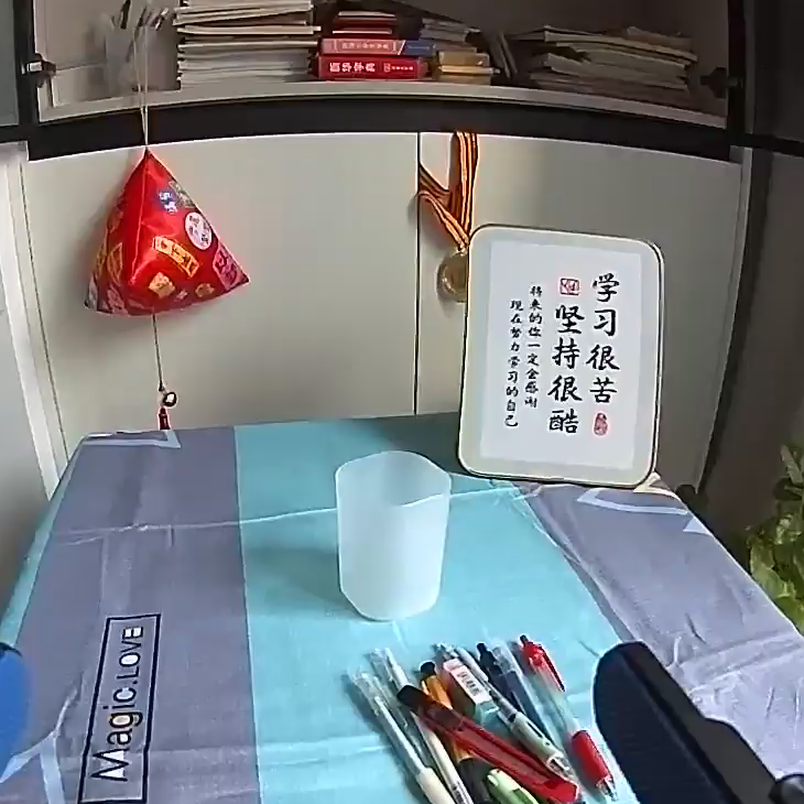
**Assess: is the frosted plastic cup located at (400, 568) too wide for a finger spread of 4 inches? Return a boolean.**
False

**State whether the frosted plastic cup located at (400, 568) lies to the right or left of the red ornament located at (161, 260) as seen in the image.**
right

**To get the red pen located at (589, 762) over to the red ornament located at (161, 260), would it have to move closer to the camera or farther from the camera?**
farther

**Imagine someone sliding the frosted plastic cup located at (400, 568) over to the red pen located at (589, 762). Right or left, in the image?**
right

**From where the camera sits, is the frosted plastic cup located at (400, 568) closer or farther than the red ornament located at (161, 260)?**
closer

